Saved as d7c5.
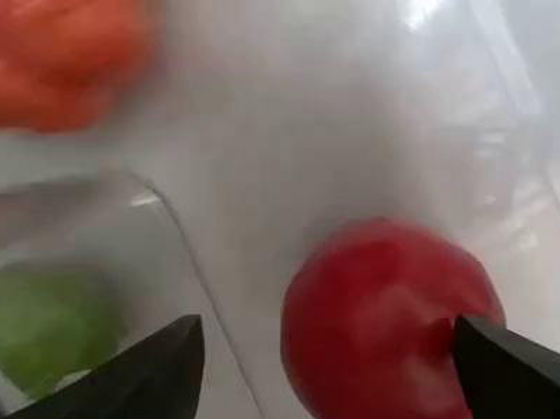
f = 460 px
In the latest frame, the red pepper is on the left.
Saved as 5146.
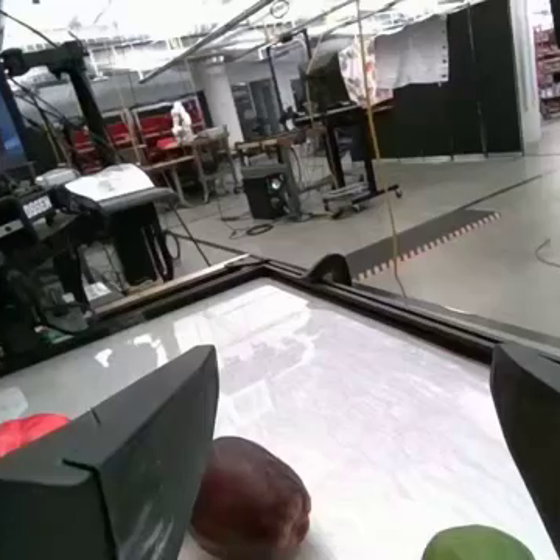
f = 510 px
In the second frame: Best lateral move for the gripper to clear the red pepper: right.
